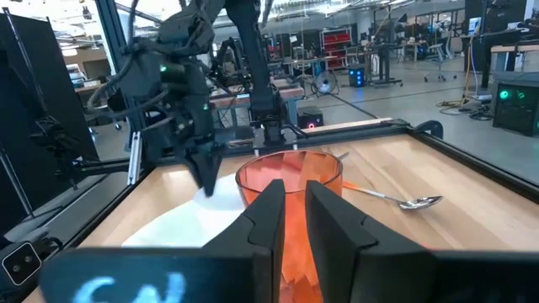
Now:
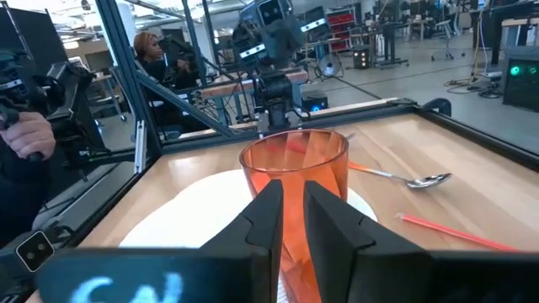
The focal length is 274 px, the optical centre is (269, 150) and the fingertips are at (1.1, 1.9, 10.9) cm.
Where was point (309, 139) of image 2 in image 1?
[304, 160]
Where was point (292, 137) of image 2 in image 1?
[288, 158]
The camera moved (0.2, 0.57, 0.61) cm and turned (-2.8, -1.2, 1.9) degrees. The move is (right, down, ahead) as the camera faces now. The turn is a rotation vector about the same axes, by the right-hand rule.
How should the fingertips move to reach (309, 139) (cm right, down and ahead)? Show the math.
Match in image 1: (304, 160)
Lens distortion: small
With the camera's turn undone = (304, 160) rotated by (2.8, 1.2, -1.9) degrees = (310, 145)
Shift in y = 145 - 139 = 6 px, too small to triangulate
Estimated depth: about 18.6 cm
Right of the camera = (x - centre x) * depth / focal length = (309 - 269) * 18.6 / 274 = 2.7 cm
Down from the camera = (y - centre y) * depth / focal length = (139 - 150) * 18.6 / 274 = -0.7 cm
From the fingertips = (right, down, depth) - fingertips = (2.7, -0.7, 18.6) - (1.1, 1.9, 10.9) = (1.6, -2.6, 7.7) cm
Between the fingers? no
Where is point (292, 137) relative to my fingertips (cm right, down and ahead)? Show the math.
Match in image 1: (288, 158)
Lens distortion: small
With the camera's turn undone = (288, 158) rotated by (2.8, 1.2, -1.9) degrees = (294, 144)
Shift in y = 144 - 137 = 7 px, too small to triangulate
Estimated depth: about 18.9 cm
Right of the camera = (x - centre x) * depth / focal length = (292 - 269) * 18.9 / 274 = 1.6 cm
Down from the camera = (y - centre y) * depth / focal length = (137 - 150) * 18.9 / 274 = -0.9 cm
From the fingertips = (right, down, depth) - fingertips = (1.6, -0.9, 18.9) - (1.1, 1.9, 10.9) = (0.5, -2.8, 8.0) cm
Between the fingers? no
